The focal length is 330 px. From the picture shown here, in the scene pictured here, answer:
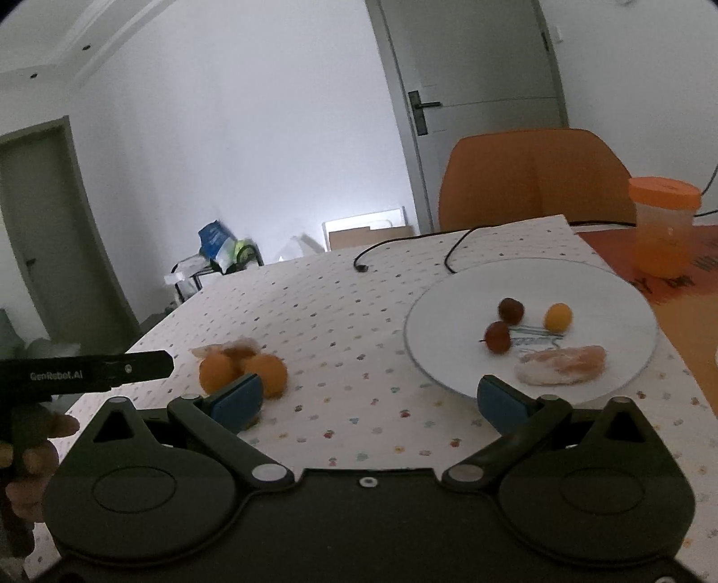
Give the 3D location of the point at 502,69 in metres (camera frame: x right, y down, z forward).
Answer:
(0.651, -1.114, 1.262)

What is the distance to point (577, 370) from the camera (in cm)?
19.1

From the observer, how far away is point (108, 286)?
2.097 metres

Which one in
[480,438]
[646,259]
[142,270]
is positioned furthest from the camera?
[142,270]

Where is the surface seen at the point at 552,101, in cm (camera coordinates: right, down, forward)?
(91.1, -97.7, 127.7)

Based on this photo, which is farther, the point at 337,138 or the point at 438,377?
the point at 337,138

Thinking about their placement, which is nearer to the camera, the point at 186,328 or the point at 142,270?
the point at 186,328

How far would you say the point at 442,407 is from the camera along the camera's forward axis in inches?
8.92

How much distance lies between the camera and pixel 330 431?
22.8 centimetres

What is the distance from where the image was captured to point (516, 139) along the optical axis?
0.661 m

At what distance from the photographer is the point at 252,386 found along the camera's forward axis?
0.379 feet

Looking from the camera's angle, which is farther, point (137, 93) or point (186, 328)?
point (137, 93)

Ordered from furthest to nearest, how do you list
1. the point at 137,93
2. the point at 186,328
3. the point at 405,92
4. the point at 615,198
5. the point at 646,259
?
the point at 137,93
the point at 405,92
the point at 615,198
the point at 186,328
the point at 646,259

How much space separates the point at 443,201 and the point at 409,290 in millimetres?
347

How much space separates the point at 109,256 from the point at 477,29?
3.170 m

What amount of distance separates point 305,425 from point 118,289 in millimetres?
2833

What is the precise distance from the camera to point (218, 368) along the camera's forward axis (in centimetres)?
28.4

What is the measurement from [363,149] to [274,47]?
31.75 inches

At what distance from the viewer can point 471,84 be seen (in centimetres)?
133.5

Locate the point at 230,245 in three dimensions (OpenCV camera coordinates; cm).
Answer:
(-83.7, -31.1, 189.2)

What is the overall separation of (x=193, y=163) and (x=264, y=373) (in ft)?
6.788

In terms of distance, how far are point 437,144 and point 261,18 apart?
1260 mm

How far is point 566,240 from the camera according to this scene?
419mm
